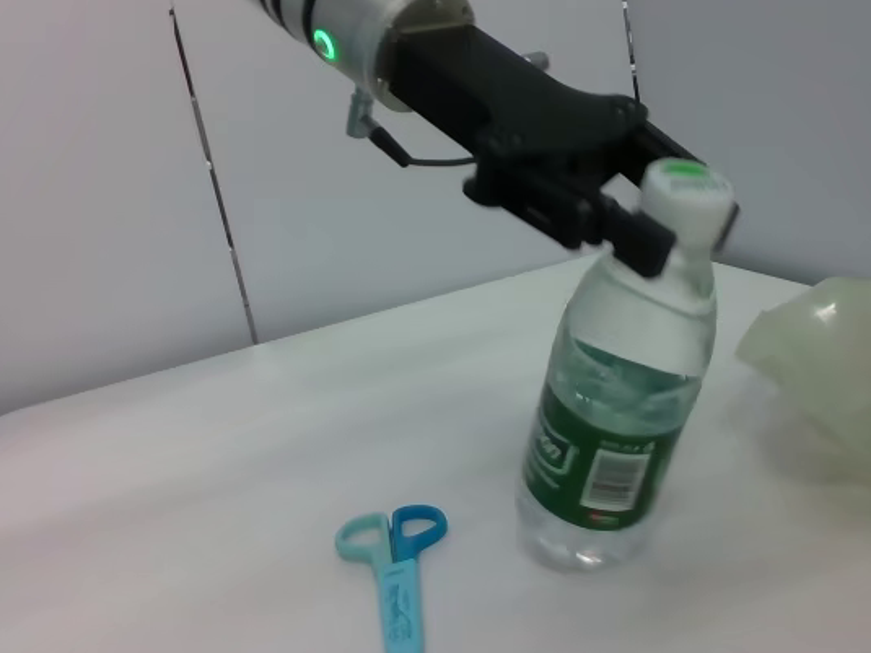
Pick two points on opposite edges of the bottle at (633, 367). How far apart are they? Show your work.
Actual size ≈ 5.9 cm
Endpoints: (556, 342), (699, 389)
Size in the image = sqrt((699 - 556)^2 + (389 - 342)^2) = 151 px
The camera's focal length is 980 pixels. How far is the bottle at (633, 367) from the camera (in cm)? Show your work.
Depth = focal length * actual size / size in the image = 980 * 5.9 / 151 = 38.3 cm
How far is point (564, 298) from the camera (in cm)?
84.9
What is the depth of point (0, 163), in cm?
78.5
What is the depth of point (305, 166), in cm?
87.2
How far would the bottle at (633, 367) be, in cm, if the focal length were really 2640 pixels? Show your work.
Depth = focal length * actual size / size in the image = 2640 * 5.9 / 151 = 103.2 cm
